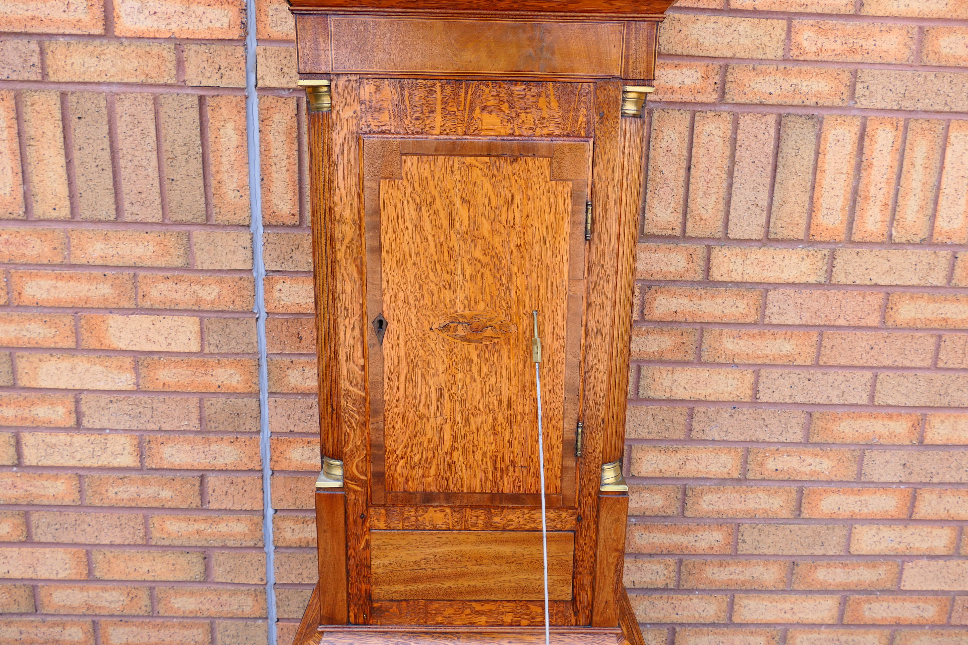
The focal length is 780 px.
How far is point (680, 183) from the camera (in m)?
1.461
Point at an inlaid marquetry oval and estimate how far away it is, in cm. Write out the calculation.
Pixel: (474, 327)
Opposite edges: (432, 327), (517, 328)
Size in pixels = √((517 - 432)² + (328 - 327)²) = 85 px
Physical size ≈ 12.1 cm
Depth = focal length × physical size / size in pixels = 780 × 12.1 / 85 = 111.0 cm
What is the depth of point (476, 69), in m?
1.063
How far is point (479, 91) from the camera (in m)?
1.073
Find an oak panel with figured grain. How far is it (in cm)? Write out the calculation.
Pixel: (468, 564)
Opposite edges: (372, 564), (571, 566)
Size in pixels = √((571 - 372)² + (566 - 564)²) = 199 px
Physical size ≈ 30.5 cm
Depth = focal length × physical size / size in pixels = 780 × 30.5 / 199 = 119.5 cm
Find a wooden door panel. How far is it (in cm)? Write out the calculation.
Pixel: (473, 314)
Opposite edges: (467, 503), (476, 140)
Size in pixels = √((476 - 467)² + (503 - 140)²) = 363 px
Physical size ≈ 51.7 cm
Depth = focal length × physical size / size in pixels = 780 × 51.7 / 363 = 111.1 cm
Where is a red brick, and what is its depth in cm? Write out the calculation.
Pixel: (278, 160)
Opposite edges: (276, 98), (282, 223)
Size in pixels = √((282 - 276)² + (223 - 98)²) = 125 px
Physical size ≈ 23.2 cm
Depth = focal length × physical size / size in pixels = 780 × 23.2 / 125 = 144.8 cm
